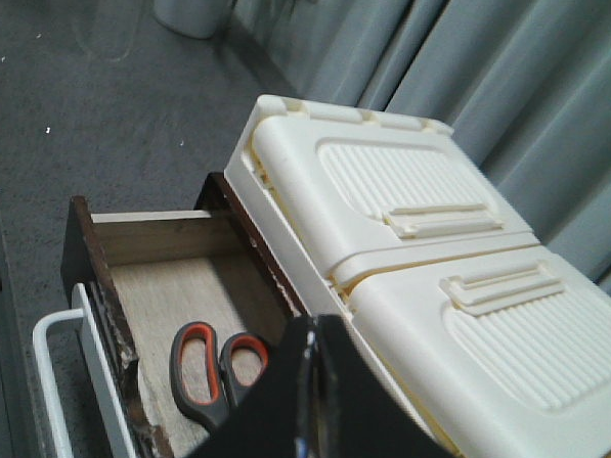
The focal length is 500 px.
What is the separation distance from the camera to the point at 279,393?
0.081 m

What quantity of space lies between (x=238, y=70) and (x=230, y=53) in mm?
79

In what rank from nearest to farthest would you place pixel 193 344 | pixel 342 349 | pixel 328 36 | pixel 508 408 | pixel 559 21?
pixel 342 349, pixel 508 408, pixel 193 344, pixel 559 21, pixel 328 36

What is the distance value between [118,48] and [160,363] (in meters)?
0.765

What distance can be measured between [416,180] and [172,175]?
17.04 inches

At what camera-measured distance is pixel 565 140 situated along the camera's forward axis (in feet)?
2.382

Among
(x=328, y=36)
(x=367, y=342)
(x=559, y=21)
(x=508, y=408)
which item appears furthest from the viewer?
(x=328, y=36)

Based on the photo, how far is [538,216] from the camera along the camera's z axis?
0.772 meters

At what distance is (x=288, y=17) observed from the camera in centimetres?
117.1

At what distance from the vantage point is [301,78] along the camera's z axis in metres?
1.168

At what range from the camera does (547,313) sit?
1.116 ft

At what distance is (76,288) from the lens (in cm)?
32.5

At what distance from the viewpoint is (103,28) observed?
0.977m

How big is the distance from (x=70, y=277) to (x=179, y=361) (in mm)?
99

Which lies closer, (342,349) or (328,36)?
(342,349)

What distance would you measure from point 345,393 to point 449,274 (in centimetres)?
26.2

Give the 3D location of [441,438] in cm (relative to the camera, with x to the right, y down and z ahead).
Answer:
(7.0, 10.8, 26.2)

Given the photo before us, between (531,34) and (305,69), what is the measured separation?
56.6 cm

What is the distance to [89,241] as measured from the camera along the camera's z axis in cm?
32.6

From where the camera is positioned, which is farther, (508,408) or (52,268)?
(52,268)

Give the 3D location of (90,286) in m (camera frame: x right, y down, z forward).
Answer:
(-0.135, 0.036, 0.321)

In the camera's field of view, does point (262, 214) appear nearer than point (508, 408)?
No

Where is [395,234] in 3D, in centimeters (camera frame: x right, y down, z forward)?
(6.2, 0.4, 34.1)
